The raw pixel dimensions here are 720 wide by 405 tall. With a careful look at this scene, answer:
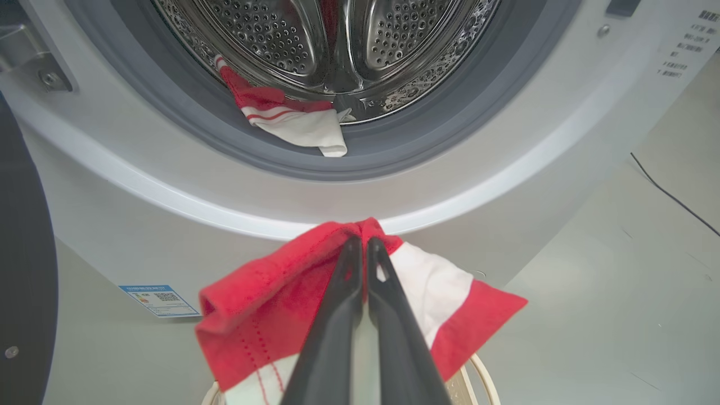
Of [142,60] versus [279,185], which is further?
[279,185]

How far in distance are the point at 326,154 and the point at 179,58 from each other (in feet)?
0.42

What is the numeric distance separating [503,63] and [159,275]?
0.38 metres

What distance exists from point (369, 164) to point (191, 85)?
0.15 m

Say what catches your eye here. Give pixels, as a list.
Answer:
- door (23,253)

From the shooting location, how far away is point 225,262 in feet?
0.96

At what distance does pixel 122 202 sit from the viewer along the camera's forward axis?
0.686ft

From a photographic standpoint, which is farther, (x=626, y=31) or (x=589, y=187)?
(x=589, y=187)

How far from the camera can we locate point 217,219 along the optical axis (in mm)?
247

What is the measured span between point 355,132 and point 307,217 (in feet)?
0.34

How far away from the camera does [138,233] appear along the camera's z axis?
235 millimetres

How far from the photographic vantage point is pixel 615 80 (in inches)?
7.45

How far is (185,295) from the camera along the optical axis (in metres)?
0.34

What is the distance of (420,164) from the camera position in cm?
24.9

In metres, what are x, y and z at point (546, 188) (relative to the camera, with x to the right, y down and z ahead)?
(0.187, -0.006, 0.274)

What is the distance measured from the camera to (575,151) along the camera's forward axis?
24.1 centimetres

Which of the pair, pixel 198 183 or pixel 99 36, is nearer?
pixel 99 36

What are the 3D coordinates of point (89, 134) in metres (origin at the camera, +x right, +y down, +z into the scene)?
(-0.181, -0.041, 0.178)
